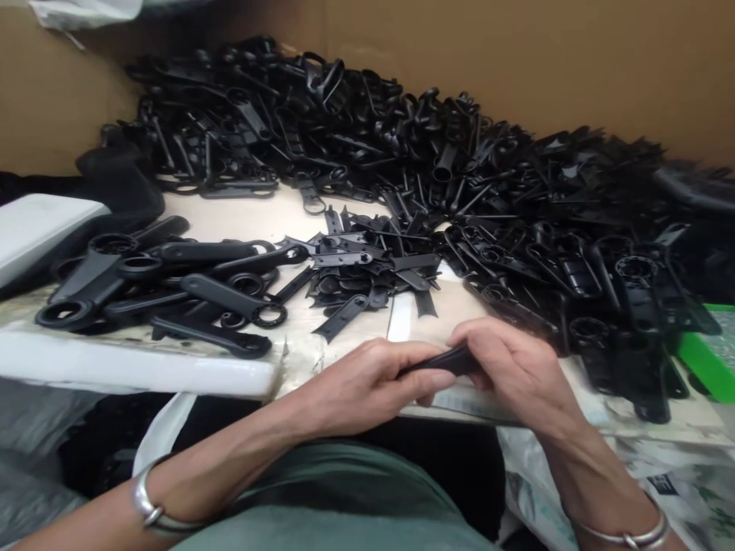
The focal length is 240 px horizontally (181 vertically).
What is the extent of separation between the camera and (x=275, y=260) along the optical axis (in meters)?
0.267

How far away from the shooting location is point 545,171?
0.395 metres

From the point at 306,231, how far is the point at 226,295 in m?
0.161

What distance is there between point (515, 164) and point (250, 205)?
17.96 inches

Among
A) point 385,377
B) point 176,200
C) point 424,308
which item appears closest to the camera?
point 385,377

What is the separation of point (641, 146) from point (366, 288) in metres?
0.645

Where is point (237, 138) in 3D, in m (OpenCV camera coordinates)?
(-0.182, -0.258, 0.356)

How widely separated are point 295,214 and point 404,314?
0.256 meters

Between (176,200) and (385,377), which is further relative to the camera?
(176,200)

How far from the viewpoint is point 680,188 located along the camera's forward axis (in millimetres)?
328

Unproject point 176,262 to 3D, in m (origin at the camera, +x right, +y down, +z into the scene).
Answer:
(-0.167, -0.015, 0.228)

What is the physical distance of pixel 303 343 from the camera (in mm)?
239

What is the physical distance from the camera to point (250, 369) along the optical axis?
0.196m

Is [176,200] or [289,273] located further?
[176,200]

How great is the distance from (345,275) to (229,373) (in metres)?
0.149

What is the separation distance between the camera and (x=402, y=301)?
27.9cm

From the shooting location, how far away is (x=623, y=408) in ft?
0.726

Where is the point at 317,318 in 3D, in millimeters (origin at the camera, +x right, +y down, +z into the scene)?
(-51, 60, 256)

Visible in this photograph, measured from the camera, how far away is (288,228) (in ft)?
1.123

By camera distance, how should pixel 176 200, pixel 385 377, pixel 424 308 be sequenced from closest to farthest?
pixel 385 377
pixel 424 308
pixel 176 200

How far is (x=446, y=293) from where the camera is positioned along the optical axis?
295mm

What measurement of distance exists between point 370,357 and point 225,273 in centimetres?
17.7
